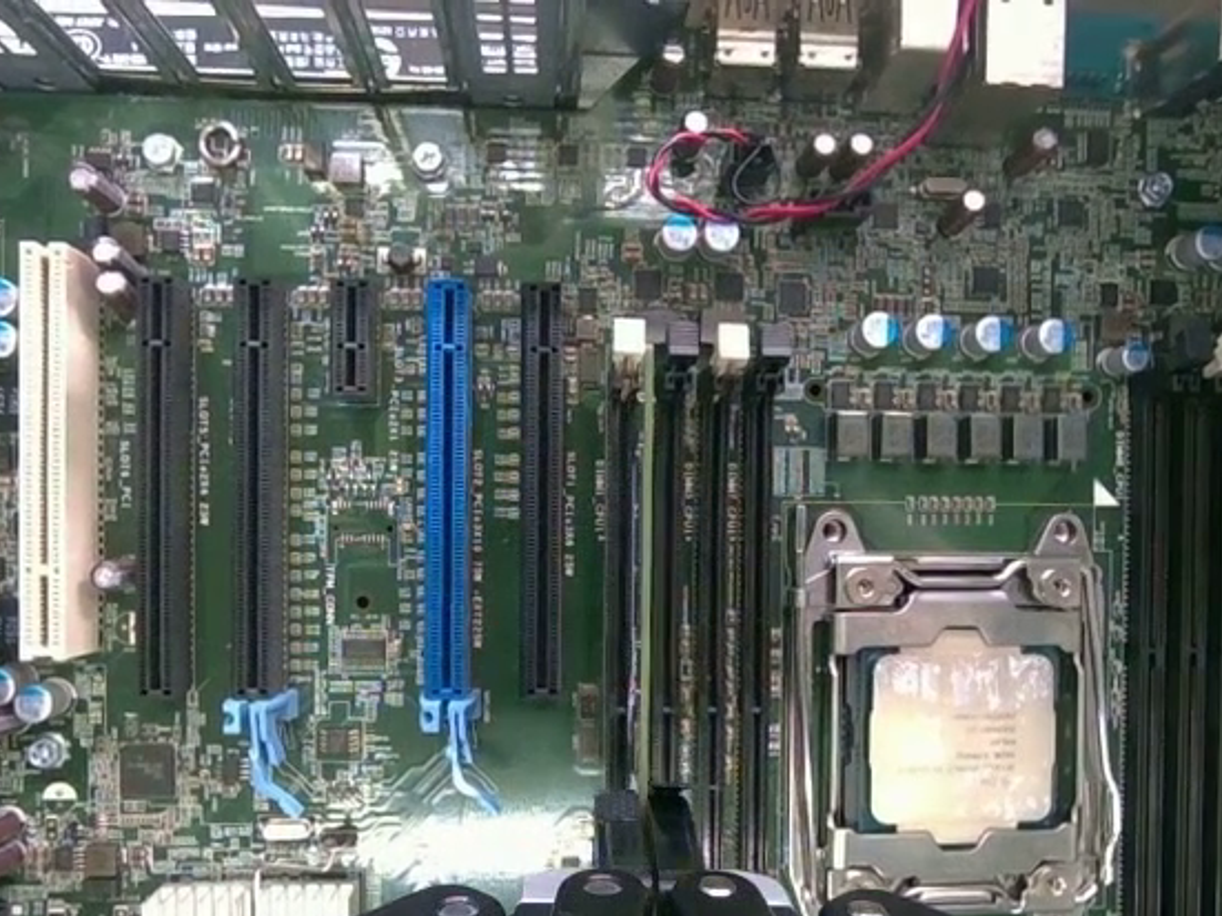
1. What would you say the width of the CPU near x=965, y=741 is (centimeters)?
4.4 centimeters
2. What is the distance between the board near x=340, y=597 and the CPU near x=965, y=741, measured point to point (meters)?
0.146 meters
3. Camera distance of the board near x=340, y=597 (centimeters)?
19.6 centimeters
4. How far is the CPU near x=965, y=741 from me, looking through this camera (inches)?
7.8 inches
